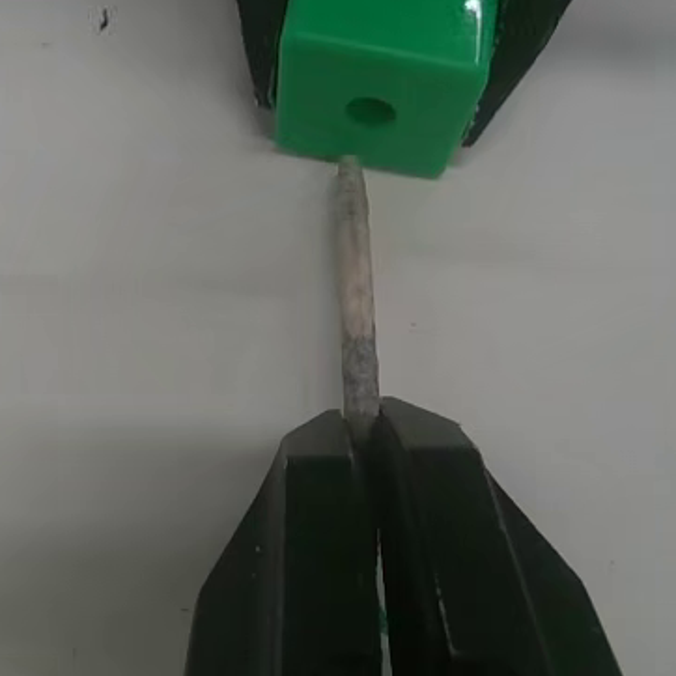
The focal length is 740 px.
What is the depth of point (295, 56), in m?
0.102
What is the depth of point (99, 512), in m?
0.103
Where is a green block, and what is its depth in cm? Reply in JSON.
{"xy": [391, 19], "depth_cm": 10.0}
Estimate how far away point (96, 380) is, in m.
0.108
